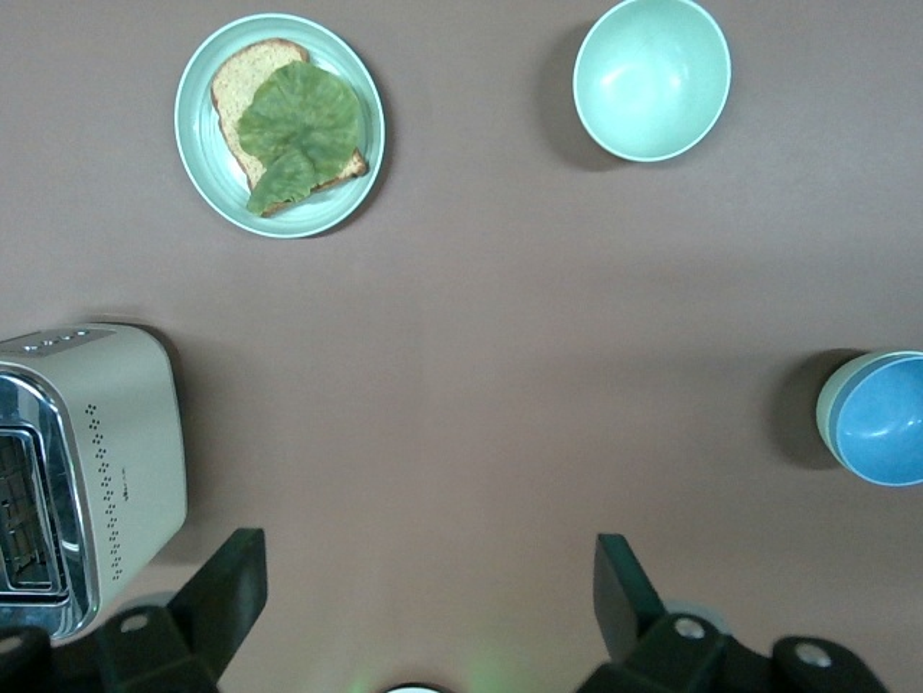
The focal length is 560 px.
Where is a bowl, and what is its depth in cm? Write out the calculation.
Position in the image: (652, 71)
Opposite edges: (573, 80), (730, 80)
Apparent span = 730 - 573 = 157 px
Physical span: about 13.6 cm
Distance = focal length * physical span / apparent span = 560 * 13.6 / 157 = 48.5 cm
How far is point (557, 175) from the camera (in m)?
0.550
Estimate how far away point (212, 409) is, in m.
0.615
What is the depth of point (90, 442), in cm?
46.2
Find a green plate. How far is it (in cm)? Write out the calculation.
Position in the image: (212, 169)
Opposite edges: (175, 126), (384, 126)
Apparent span = 384 - 175 = 209 px
Physical span: about 19.8 cm
Distance = focal length * physical span / apparent span = 560 * 19.8 / 209 = 53.1 cm
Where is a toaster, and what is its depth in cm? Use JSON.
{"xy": [91, 436], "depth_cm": 46.4}
